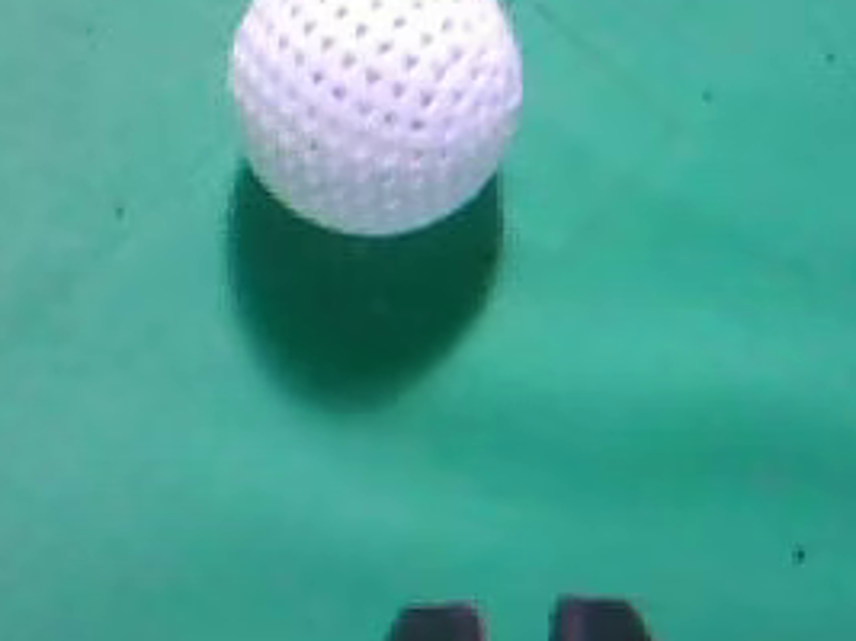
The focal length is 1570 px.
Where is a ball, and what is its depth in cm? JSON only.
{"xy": [376, 84], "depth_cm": 19.1}
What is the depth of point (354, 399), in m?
0.23
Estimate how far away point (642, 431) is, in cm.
23.6
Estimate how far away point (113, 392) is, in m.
0.23
